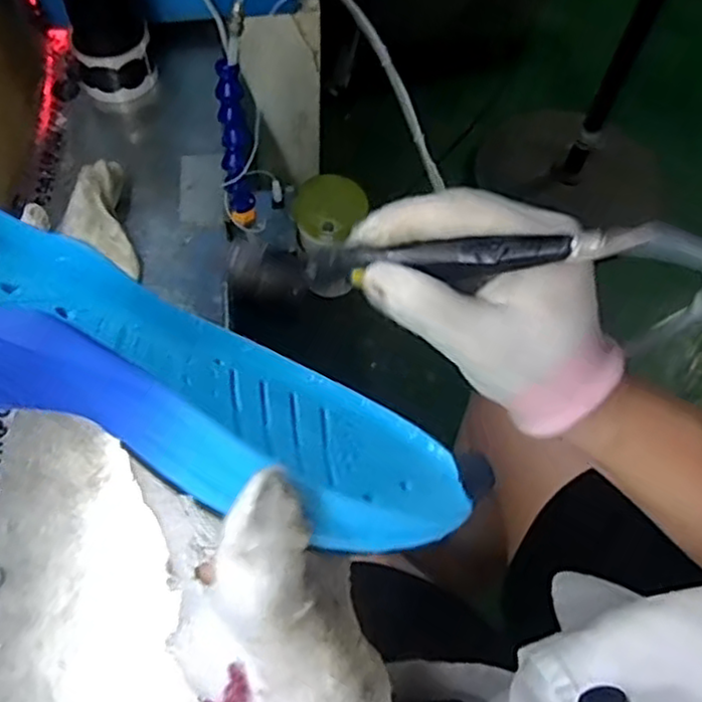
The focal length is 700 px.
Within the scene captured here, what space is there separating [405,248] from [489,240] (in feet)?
0.103

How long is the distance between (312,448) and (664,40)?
178.0 cm

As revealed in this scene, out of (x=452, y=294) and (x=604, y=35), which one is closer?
(x=452, y=294)

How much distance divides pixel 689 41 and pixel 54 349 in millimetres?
1877

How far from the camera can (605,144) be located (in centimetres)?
159.8

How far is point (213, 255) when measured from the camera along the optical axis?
63.8 centimetres

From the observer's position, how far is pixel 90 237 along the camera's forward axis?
2.059 ft

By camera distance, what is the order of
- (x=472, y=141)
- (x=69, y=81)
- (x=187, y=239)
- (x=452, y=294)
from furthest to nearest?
(x=472, y=141) > (x=69, y=81) > (x=187, y=239) > (x=452, y=294)

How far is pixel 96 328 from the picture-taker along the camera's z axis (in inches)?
9.83

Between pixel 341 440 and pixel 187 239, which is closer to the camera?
pixel 341 440

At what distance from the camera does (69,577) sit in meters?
0.499

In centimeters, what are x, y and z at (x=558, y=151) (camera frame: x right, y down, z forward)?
(46.3, -45.2, 157.8)

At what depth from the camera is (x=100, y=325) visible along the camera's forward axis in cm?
25.2

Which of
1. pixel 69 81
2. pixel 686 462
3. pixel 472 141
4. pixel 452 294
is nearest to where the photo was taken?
pixel 452 294

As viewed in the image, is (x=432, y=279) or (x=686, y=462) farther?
(x=686, y=462)

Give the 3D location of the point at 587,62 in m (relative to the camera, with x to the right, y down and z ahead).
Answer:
(0.560, -0.689, 1.663)

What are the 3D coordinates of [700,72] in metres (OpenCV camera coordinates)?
(0.811, -0.653, 1.651)

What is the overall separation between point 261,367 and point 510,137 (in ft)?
4.659

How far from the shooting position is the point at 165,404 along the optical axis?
0.218m

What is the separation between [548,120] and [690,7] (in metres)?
0.615

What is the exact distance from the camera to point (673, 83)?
1649 mm

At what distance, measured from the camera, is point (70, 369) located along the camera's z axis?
0.681 ft

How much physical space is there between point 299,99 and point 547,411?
27.86 inches
